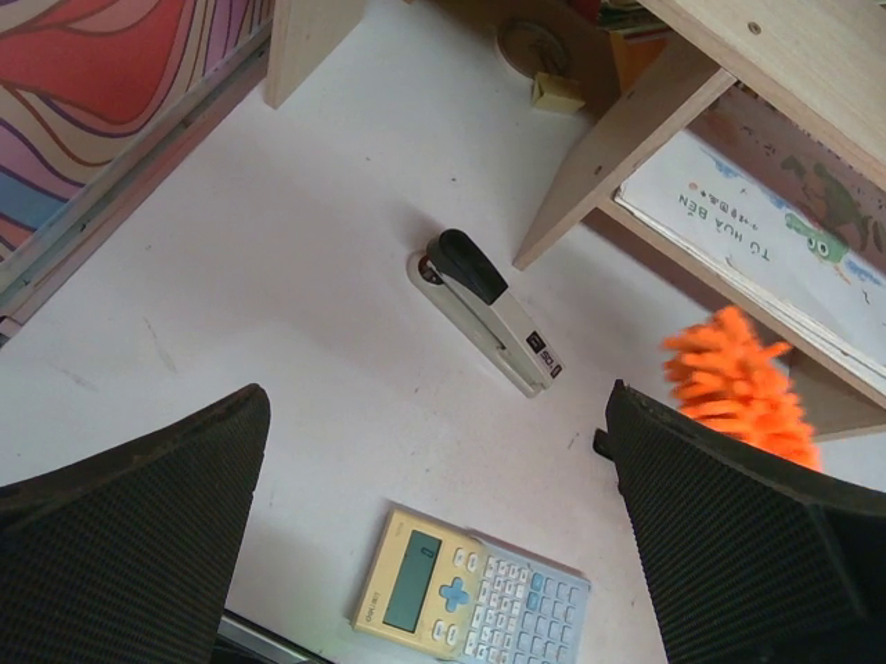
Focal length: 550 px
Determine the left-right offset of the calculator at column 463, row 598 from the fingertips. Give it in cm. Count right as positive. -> 1.5
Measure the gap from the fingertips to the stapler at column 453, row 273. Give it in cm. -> 26.6
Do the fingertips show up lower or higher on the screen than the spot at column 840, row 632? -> higher
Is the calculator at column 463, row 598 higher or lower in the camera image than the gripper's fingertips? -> lower
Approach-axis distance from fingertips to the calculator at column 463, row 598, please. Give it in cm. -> 1.2
